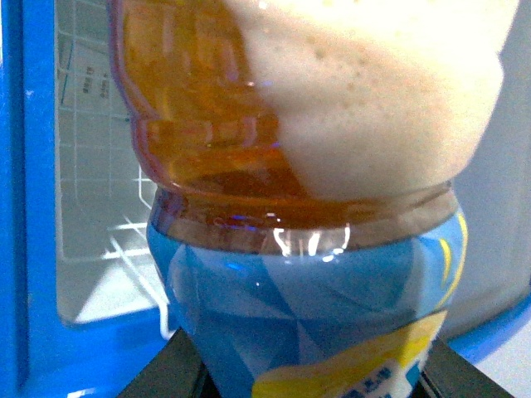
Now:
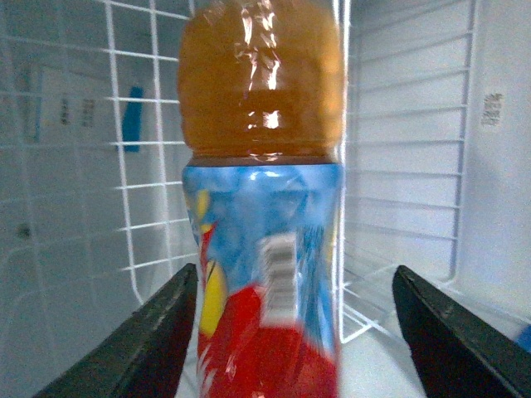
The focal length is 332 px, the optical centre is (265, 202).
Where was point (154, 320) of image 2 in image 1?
on the gripper
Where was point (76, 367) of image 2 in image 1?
on the gripper
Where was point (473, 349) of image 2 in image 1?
on the gripper
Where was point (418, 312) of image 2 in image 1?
on the gripper
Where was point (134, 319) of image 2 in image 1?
on the gripper
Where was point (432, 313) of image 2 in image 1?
on the gripper
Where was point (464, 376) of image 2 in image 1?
on the gripper
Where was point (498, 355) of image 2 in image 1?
on the gripper
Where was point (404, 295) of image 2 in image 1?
on the gripper
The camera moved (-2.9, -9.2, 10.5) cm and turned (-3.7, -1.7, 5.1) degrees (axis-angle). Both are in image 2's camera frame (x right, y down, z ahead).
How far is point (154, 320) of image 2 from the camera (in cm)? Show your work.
Same point in image 1: it moves with the camera, so can't triangulate
Estimated depth ~ 7.5 cm
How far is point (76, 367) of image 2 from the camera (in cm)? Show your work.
Same point in image 1: it moves with the camera, so can't triangulate
Estimated depth ~ 6.3 cm
